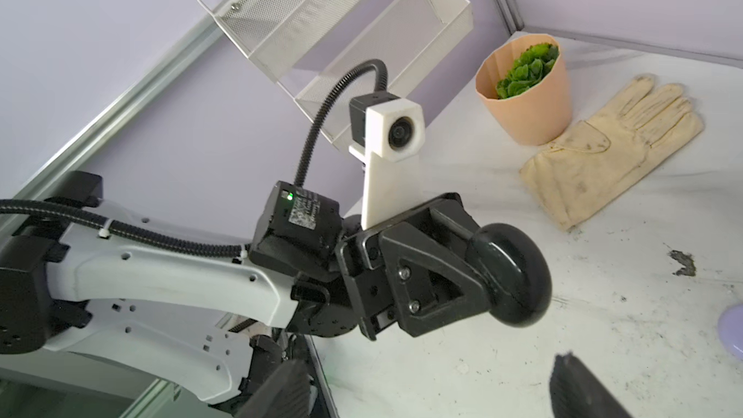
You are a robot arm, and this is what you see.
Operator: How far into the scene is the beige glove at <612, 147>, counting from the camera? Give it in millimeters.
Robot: 525 millimeters, roughly.
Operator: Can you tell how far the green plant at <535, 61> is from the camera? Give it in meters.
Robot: Roughly 0.533 meters.
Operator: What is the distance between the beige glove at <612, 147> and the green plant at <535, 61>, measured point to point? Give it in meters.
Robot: Straight line: 0.159 meters.
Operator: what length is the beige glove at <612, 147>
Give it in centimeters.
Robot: Roughly 23.9 centimeters at its longest.
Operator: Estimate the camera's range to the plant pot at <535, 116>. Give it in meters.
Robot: 0.548 meters.
